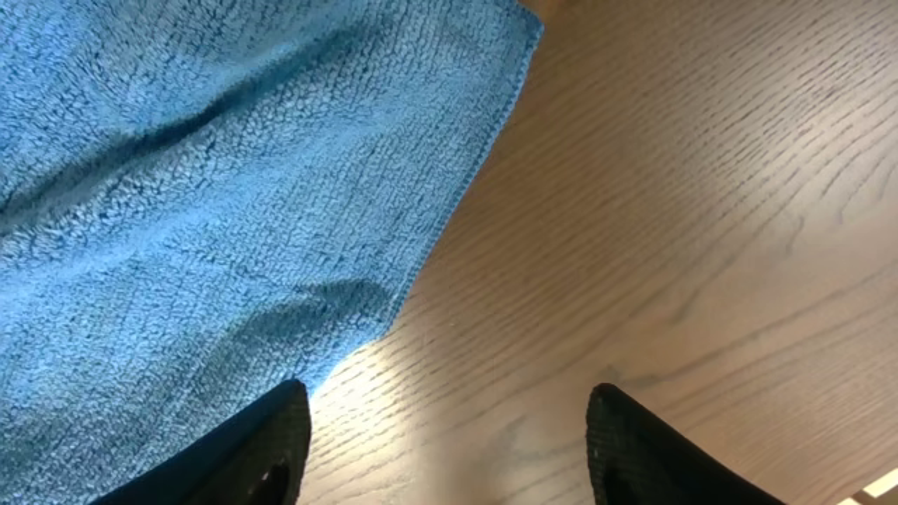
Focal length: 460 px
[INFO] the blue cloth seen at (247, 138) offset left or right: Left: 0.071 m
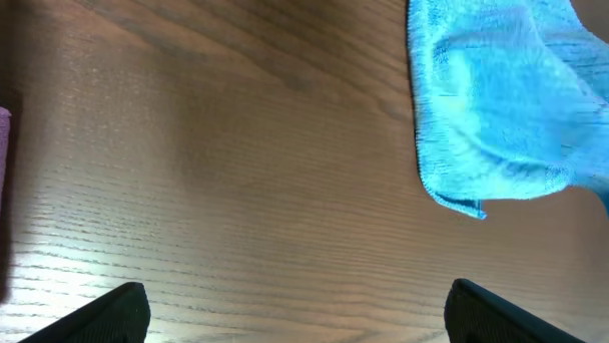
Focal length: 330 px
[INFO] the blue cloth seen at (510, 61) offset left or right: Right: 0.196 m
